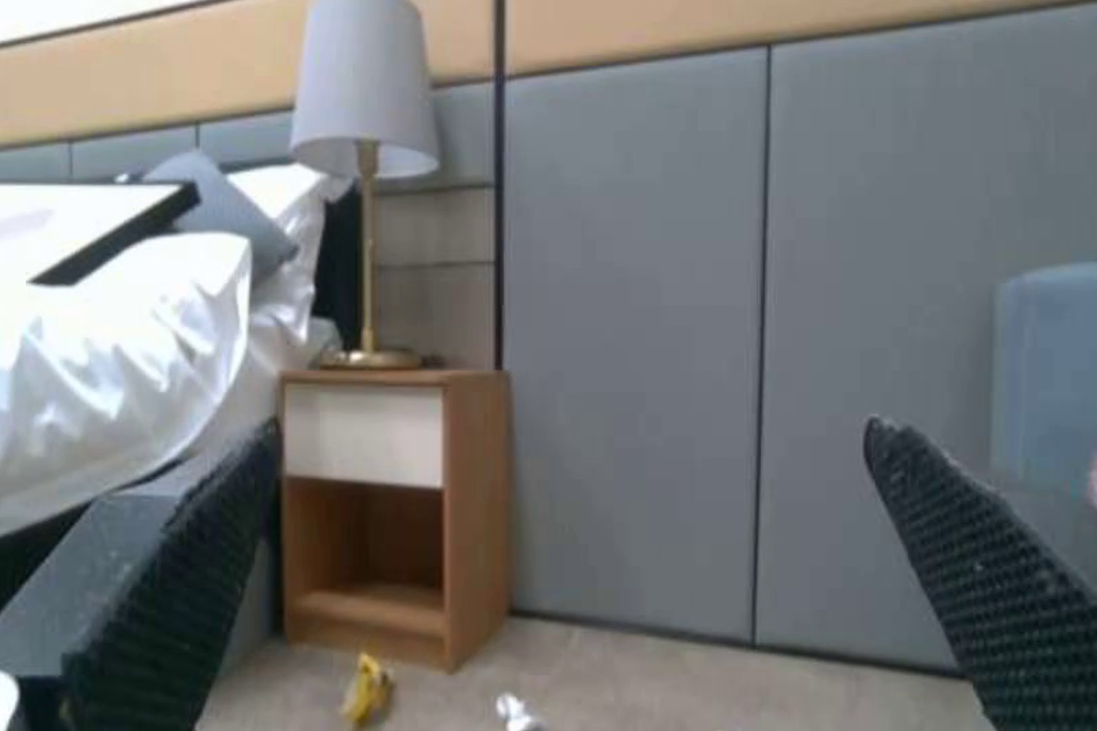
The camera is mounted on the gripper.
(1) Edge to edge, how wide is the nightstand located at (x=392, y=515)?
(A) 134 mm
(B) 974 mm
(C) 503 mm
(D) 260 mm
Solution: (C) 503 mm
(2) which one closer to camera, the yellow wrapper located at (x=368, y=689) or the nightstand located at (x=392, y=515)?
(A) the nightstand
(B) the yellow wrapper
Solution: (B) the yellow wrapper
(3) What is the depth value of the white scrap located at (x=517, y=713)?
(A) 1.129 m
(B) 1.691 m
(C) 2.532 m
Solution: (A) 1.129 m
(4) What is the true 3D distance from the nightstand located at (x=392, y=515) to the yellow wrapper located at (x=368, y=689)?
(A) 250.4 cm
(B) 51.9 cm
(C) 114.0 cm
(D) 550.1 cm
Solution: (B) 51.9 cm
